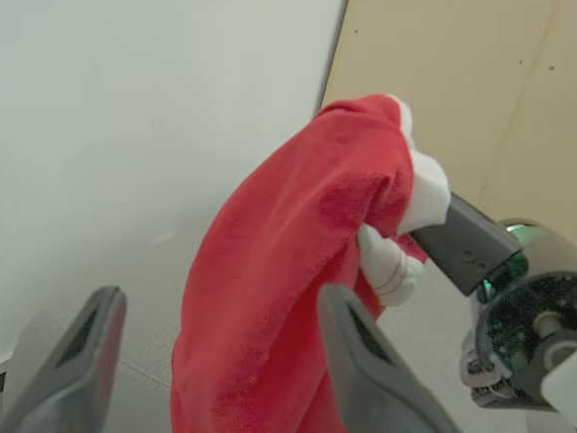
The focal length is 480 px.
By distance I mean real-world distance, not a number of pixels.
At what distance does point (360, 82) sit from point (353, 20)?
0.182 metres

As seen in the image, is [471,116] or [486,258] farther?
[471,116]

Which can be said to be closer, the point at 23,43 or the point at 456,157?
the point at 23,43

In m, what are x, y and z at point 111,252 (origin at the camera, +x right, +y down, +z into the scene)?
(-0.357, 0.072, 0.931)

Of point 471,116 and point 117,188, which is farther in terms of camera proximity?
point 471,116

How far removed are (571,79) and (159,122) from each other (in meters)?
1.116

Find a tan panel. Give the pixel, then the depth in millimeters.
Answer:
[564, 5], 1385 millimeters

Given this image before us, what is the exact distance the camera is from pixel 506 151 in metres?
1.510

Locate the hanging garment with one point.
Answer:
(268, 361)

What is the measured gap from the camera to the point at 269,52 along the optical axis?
1.314 metres

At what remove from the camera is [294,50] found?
146.7 cm

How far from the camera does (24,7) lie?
2.041ft

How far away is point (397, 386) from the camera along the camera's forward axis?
0.078 meters

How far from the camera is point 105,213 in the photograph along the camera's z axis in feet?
2.903

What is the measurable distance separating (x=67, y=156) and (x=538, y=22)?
1272 millimetres

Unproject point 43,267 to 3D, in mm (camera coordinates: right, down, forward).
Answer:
(-421, 86, 775)

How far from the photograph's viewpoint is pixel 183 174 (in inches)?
43.18

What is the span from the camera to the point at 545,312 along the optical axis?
179 millimetres

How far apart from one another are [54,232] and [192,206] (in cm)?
42.6
